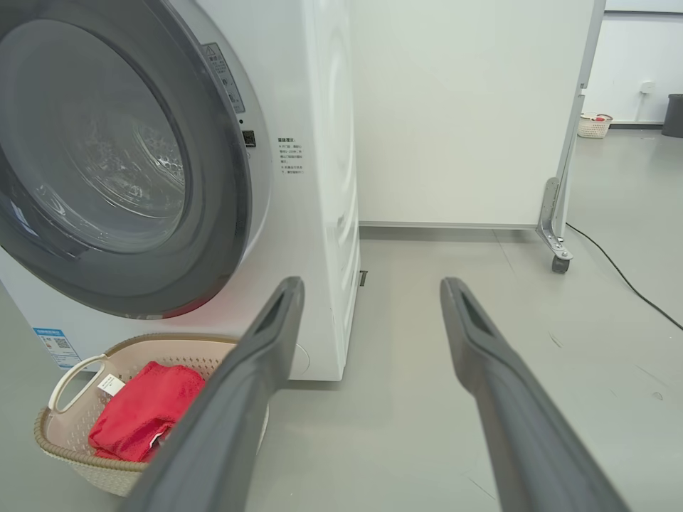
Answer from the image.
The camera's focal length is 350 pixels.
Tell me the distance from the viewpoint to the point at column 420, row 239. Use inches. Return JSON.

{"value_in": 47.6}

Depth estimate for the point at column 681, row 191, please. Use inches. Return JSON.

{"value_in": 58.4}

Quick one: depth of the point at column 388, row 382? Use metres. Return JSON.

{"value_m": 0.643}

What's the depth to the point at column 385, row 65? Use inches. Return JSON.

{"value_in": 36.1}

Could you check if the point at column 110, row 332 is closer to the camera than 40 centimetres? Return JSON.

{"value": false}

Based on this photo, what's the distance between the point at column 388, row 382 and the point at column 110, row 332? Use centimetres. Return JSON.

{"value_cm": 50.0}

